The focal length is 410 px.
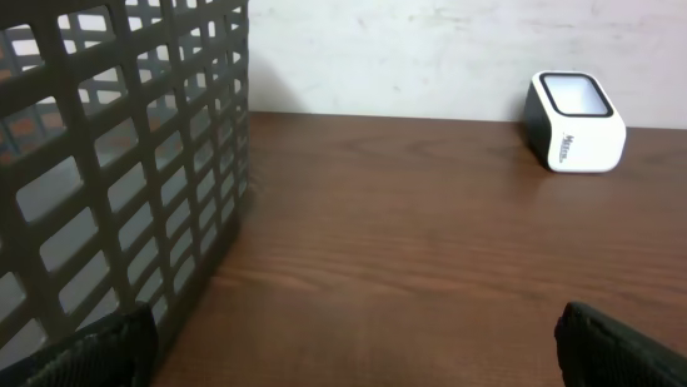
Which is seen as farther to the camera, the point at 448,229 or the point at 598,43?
the point at 598,43

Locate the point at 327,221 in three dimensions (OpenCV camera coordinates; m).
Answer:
(-0.016, 0.027, 0.405)

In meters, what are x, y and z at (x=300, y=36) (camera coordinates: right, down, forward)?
(-0.060, -0.221, 0.569)

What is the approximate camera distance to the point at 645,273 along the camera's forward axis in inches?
13.38

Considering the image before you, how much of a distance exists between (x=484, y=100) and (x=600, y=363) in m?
0.563

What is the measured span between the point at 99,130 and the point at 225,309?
0.188 m

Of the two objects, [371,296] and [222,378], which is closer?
[222,378]

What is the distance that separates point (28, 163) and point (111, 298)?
94 millimetres

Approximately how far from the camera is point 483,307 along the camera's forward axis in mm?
312

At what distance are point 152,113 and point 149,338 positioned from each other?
13.8 centimetres

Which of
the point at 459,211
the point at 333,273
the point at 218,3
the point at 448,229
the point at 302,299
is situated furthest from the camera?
the point at 459,211

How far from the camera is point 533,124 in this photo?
518mm

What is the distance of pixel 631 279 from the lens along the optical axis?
335 mm

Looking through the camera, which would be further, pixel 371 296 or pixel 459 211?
pixel 459 211

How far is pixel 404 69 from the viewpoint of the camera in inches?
22.81

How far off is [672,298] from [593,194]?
0.149 metres

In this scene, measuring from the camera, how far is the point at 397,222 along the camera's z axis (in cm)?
40.2

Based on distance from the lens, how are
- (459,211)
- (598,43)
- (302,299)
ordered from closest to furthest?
(302,299) < (459,211) < (598,43)

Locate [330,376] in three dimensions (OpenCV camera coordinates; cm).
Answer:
(-0.8, 11.9, 26.7)

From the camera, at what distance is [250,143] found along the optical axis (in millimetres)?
550

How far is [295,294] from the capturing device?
325mm

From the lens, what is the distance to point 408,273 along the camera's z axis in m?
0.344

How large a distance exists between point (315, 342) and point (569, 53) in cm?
51.3
